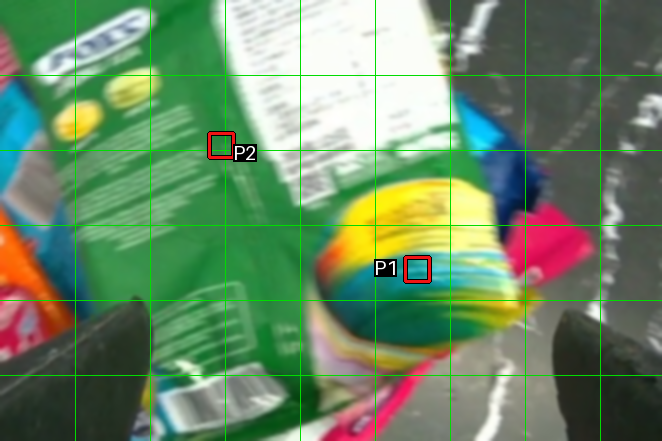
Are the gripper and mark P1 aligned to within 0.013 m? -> no
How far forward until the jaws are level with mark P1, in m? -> 0.031
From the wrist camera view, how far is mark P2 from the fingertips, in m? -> 0.079
